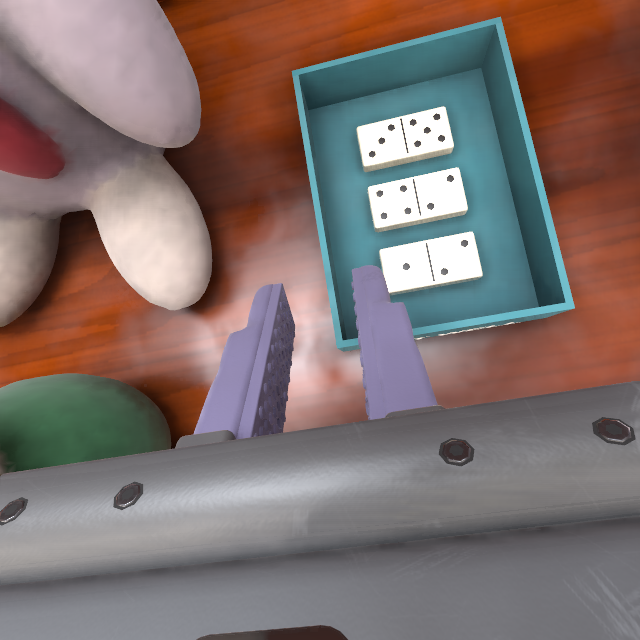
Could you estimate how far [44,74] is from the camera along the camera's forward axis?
0.14m

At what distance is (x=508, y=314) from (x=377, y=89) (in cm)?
14.4

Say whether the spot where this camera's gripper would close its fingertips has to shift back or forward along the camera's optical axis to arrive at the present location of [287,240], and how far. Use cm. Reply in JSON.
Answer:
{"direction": "forward", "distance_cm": 7.7}

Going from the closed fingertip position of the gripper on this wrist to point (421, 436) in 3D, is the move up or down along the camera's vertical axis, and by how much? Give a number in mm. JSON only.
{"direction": "down", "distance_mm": 25}

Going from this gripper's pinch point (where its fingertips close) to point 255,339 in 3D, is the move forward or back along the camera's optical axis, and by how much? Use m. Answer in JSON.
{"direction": "back", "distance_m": 0.035}

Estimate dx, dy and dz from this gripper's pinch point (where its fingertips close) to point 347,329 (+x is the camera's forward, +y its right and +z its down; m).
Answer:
(0.062, 0.014, 0.013)

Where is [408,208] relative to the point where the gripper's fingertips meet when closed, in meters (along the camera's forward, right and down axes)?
(0.057, 0.045, -0.049)

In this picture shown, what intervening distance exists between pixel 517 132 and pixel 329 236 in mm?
102

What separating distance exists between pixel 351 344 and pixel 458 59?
0.529 feet

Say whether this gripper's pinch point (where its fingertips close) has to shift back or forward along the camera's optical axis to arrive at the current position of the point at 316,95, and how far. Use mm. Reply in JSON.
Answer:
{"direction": "forward", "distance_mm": 71}

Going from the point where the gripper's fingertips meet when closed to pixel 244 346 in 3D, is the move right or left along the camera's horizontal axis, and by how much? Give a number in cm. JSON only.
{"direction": "left", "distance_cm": 2.2}

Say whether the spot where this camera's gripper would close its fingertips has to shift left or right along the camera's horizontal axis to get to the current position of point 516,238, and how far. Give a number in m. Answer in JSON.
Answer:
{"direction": "right", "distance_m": 0.100}

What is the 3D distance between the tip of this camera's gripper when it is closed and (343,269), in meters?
0.07

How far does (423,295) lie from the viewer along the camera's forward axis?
0.21 meters

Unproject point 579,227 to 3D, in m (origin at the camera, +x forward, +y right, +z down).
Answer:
(0.207, 0.132, -0.047)

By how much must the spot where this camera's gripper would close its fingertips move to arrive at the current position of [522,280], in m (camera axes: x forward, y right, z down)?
(0.052, 0.101, -0.012)

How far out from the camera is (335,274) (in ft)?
0.71

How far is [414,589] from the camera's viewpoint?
43mm

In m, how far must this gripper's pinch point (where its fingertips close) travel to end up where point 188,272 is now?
0.08

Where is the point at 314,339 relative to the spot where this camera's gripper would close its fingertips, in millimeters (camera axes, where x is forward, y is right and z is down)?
(67, -4, 19)
